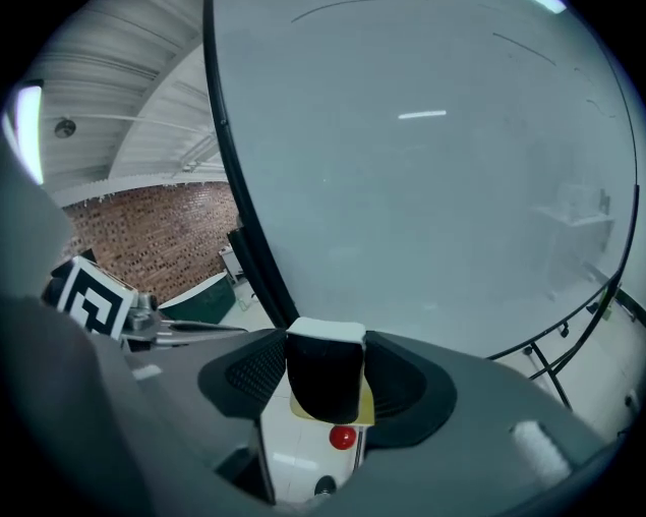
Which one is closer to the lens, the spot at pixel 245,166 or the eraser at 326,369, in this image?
That's the eraser at 326,369.

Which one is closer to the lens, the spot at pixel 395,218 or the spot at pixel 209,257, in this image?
That's the spot at pixel 395,218.

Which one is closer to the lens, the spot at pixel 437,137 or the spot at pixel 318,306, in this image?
That's the spot at pixel 437,137.

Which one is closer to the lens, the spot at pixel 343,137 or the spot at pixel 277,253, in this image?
That's the spot at pixel 343,137.

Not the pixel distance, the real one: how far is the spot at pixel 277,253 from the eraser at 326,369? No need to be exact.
Around 0.12 m.

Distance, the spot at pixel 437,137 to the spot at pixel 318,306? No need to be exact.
About 0.20 m.

